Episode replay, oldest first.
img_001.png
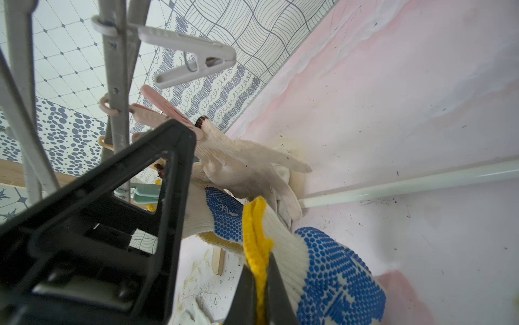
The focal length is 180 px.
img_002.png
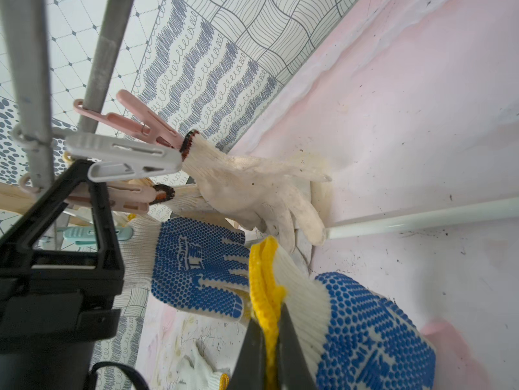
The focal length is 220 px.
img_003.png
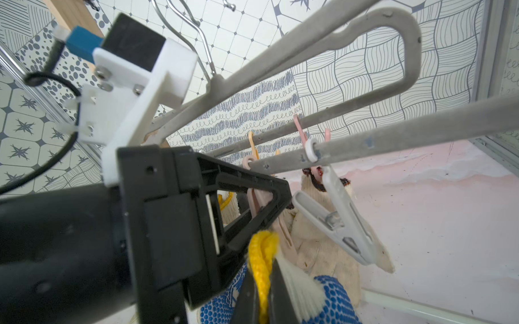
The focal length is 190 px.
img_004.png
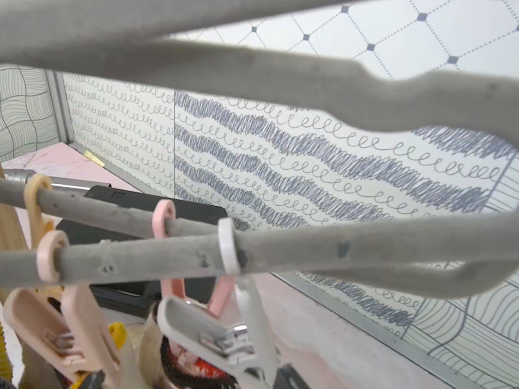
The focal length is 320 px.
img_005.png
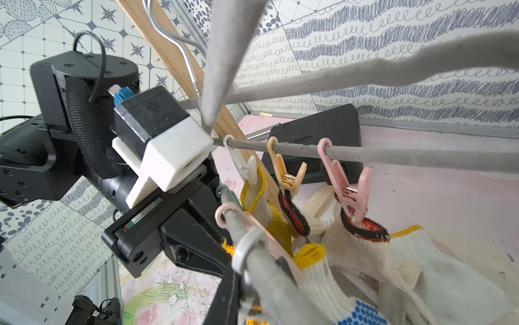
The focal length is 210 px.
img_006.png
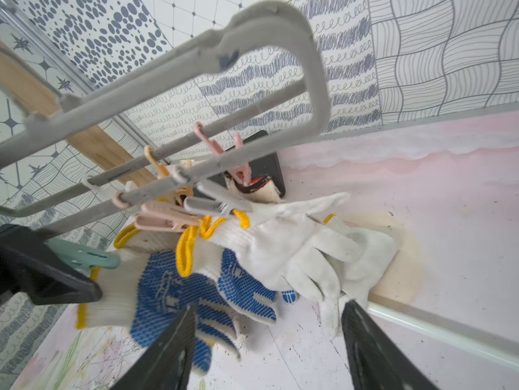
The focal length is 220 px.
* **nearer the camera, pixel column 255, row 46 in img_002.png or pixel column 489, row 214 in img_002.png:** pixel column 489, row 214 in img_002.png
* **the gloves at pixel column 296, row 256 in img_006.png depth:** 24.0 cm
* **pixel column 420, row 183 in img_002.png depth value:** 21.1 cm
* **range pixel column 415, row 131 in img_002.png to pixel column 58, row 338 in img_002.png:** 32.3 cm
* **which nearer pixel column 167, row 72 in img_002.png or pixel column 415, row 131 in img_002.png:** pixel column 415, row 131 in img_002.png
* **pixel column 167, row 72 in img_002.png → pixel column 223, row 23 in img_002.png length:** 16.0 cm
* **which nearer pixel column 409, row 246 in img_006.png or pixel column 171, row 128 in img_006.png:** pixel column 409, row 246 in img_006.png
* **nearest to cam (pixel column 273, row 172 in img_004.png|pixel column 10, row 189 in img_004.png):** pixel column 10, row 189 in img_004.png
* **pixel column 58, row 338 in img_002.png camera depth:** 11.7 cm
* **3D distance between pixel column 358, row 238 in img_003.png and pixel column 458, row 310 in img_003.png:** 26.2 cm
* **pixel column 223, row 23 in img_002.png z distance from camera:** 41.5 cm
